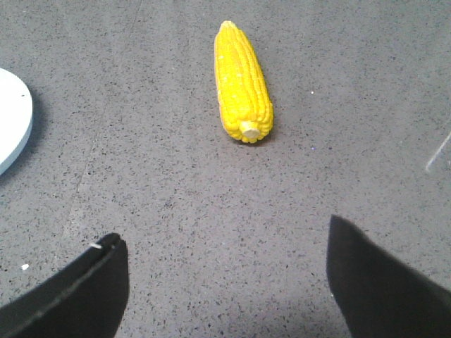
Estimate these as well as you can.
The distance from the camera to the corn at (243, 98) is 0.32 metres.
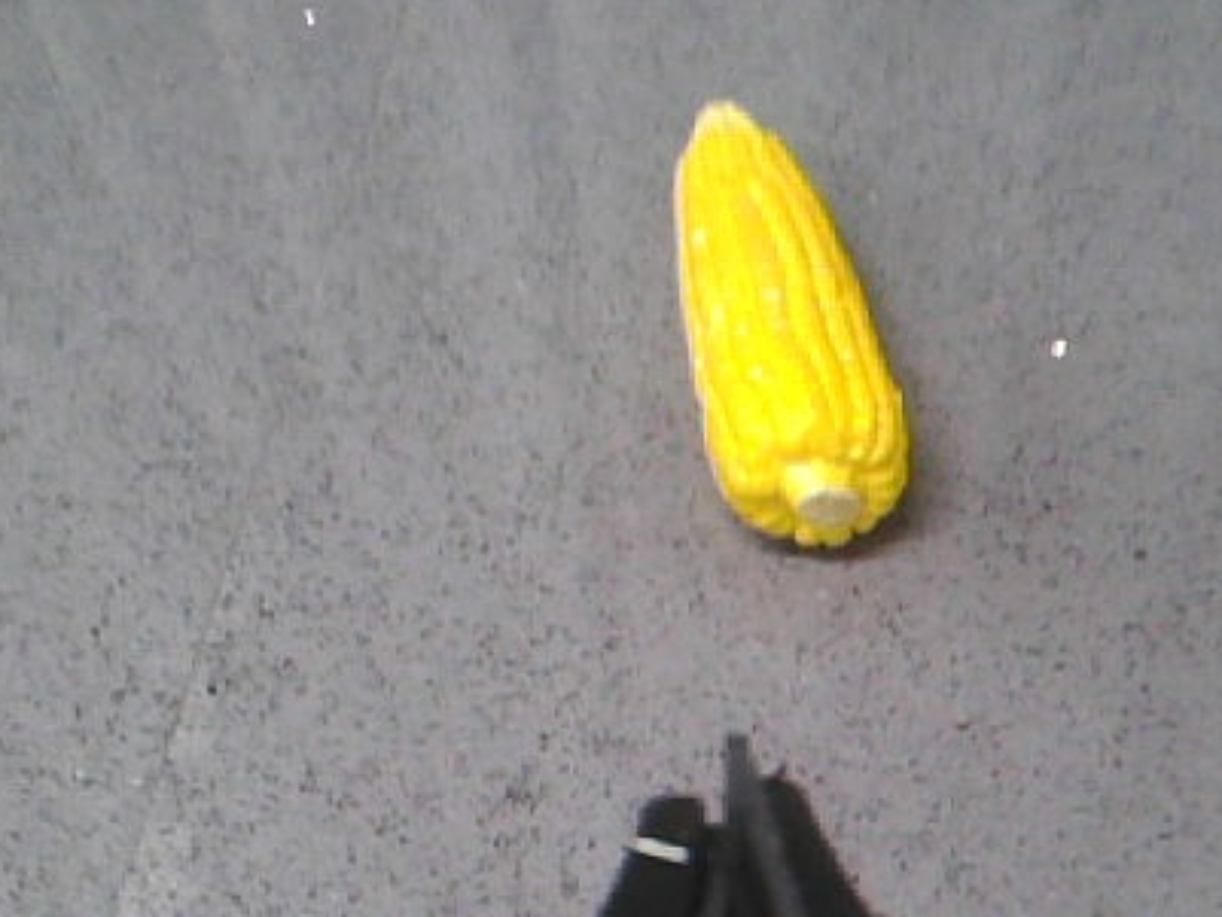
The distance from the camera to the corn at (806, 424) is 0.36 metres.
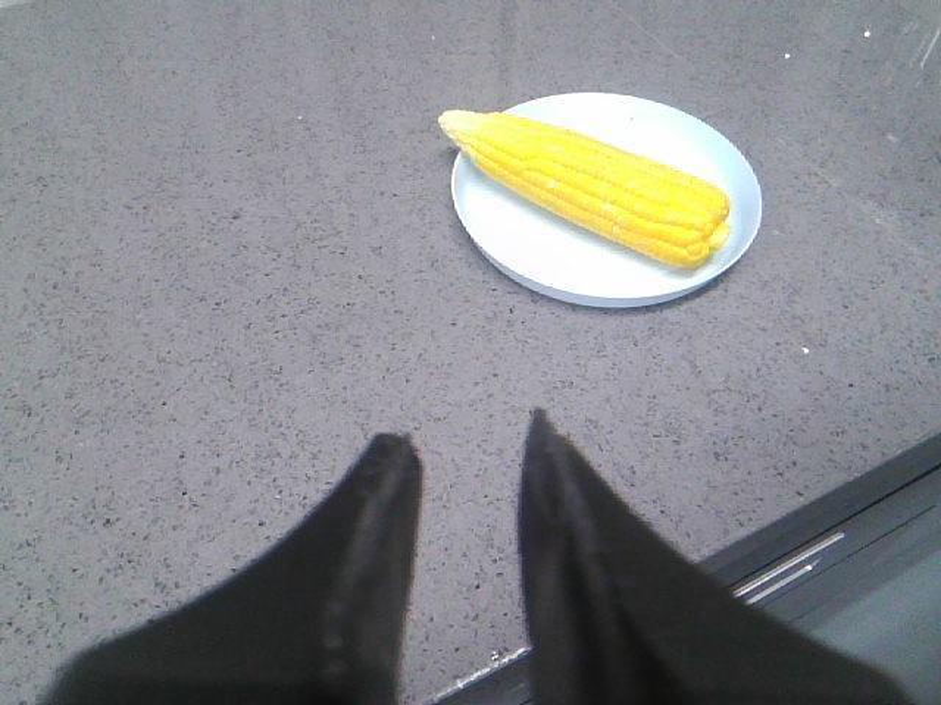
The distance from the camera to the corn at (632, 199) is 0.39 metres.
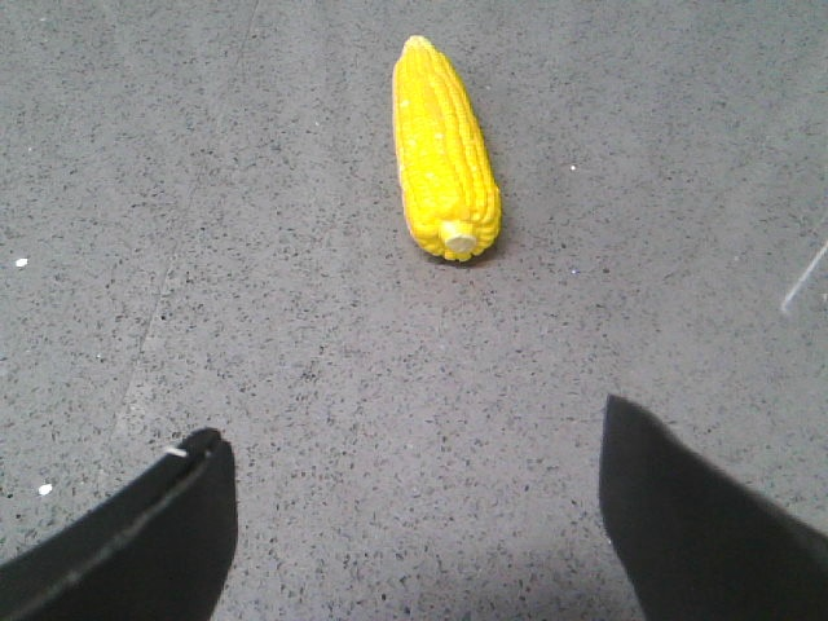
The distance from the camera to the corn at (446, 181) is 0.32 metres.
